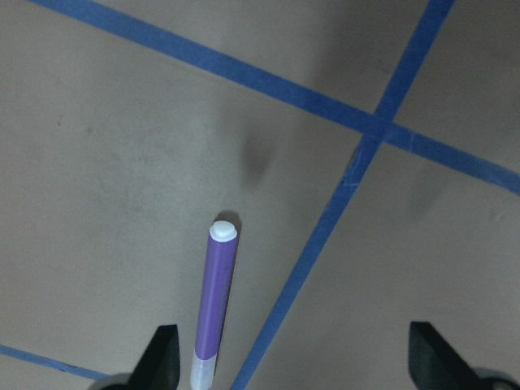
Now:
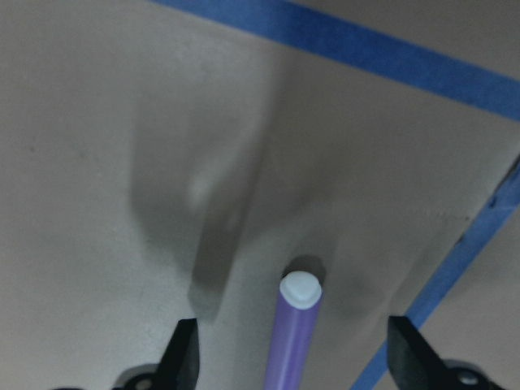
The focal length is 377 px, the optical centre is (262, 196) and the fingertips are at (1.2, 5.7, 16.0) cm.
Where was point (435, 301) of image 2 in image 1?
[318, 250]
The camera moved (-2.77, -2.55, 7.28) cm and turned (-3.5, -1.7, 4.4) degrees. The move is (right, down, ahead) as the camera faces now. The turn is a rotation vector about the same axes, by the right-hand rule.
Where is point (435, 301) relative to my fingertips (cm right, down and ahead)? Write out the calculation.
In image 1: (318, 250)
Lens distortion: small
Corrected for the turn = (318, 250) rotated by (3.5, 1.7, -4.4) degrees = (332, 222)
Parallax in x = 332 - 435 = -103 px
Pixels from centre = 332 - 262 = 70 px
Depth = (focal length * move right - pixels from centre * move ahead) / parallax = (377 * (-2.77) - 70 * 7.28) / (-103) = (-1044.29 - 509.6) / (-103) = -1553.89 / (-103) = 15.1 cm
Right of the camera = (x - centre x) * depth / focal length = (435 - 262) * 15.1 / 377 = 6.9 cm
Down from the camera = (y - centre y) * depth / focal length = (301 - 196) * 15.1 / 377 = 4.2 cm
Offset = (right, down, depth) - fingertips = (6.9, 4.2, 15.1) - (1.2, 5.7, 16.0) = (5.7, -1.5, -0.9) cm
Between the fingers? no
